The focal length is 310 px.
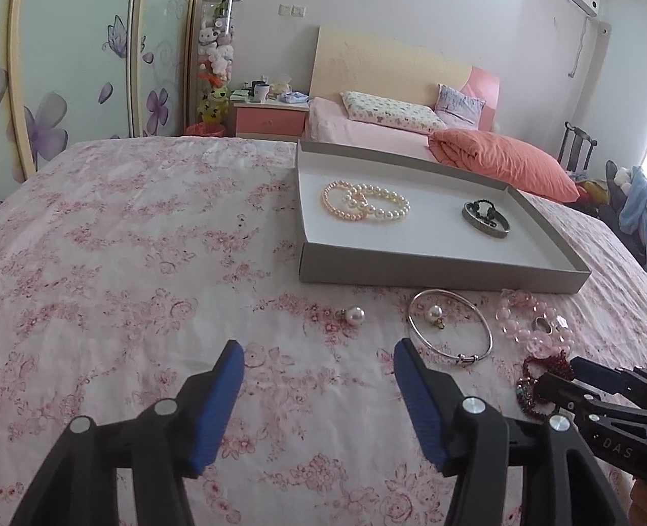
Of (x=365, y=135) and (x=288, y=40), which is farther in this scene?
(x=288, y=40)

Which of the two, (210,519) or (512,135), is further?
(512,135)

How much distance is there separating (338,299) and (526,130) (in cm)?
302.9

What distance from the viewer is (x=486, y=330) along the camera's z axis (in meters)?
0.214

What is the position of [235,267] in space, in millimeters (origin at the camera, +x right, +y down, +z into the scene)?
(-64, 3, 221)

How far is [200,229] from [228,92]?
1933mm

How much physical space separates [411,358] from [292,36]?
2.262m

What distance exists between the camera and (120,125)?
3.540ft

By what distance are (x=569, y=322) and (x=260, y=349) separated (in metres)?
0.292

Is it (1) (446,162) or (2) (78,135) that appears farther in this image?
(1) (446,162)

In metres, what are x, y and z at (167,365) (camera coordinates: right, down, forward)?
(-0.087, 0.057, 0.152)

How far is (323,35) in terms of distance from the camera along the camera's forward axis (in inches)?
66.07

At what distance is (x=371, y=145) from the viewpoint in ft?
4.604

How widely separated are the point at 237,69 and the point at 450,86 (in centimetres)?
156.0

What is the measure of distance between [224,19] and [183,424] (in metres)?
2.146

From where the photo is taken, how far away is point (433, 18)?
164.0cm

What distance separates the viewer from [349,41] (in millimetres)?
1719

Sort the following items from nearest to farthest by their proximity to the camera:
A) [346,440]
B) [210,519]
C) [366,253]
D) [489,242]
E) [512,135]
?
[210,519] < [346,440] < [366,253] < [489,242] < [512,135]

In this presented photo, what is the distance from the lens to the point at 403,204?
1.079ft

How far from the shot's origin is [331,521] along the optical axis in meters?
0.106

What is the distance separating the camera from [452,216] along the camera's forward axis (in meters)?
0.342

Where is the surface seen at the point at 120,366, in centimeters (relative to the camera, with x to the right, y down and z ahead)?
(-11.6, 5.8, 14.2)

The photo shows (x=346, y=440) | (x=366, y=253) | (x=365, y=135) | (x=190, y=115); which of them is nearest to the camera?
(x=346, y=440)
